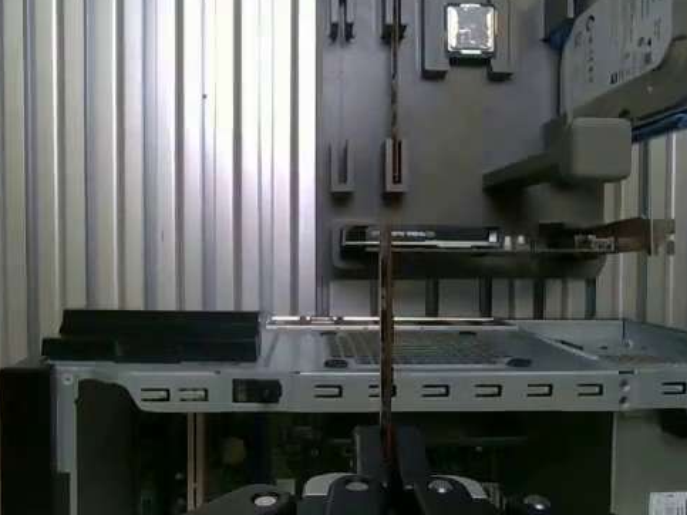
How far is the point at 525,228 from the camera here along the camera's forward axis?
0.394 meters

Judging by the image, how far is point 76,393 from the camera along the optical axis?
225 millimetres

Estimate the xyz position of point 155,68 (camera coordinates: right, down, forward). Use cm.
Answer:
(-12.7, -12.8, 38.3)

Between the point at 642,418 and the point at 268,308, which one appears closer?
the point at 642,418

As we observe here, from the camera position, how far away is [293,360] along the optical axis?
0.810ft

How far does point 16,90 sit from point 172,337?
24.4 centimetres

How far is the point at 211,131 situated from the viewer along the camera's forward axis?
15.22 inches

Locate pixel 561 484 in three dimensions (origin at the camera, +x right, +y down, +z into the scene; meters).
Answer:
(0.119, 0.124, 0.302)

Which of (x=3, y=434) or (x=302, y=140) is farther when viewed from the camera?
(x=302, y=140)

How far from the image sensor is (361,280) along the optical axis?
39.3cm

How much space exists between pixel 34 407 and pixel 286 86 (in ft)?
0.849

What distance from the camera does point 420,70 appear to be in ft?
1.267

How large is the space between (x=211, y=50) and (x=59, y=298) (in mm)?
197

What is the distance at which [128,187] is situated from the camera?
382 millimetres

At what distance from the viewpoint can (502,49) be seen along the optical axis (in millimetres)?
382

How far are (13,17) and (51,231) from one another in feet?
0.471

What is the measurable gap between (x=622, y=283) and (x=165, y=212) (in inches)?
13.00

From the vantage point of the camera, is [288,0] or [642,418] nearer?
[642,418]

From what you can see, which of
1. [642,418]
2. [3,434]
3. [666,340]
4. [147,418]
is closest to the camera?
[3,434]

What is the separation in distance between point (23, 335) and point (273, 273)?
17.4 cm

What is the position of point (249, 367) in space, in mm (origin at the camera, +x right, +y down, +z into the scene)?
(-38, 45, 229)

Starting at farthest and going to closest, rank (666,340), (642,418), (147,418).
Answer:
(147,418), (666,340), (642,418)

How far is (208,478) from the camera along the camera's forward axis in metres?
0.379
